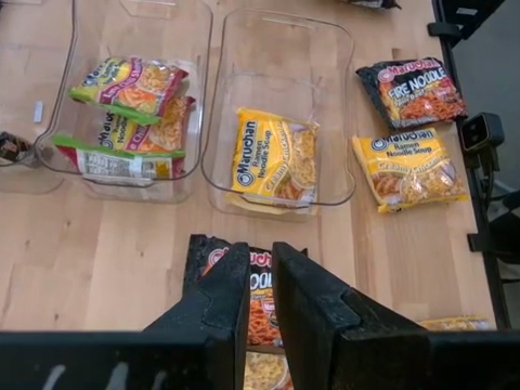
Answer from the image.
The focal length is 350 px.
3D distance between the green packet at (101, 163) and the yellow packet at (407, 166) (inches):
15.2
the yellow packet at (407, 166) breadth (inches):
4.8
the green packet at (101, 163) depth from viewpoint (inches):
13.3
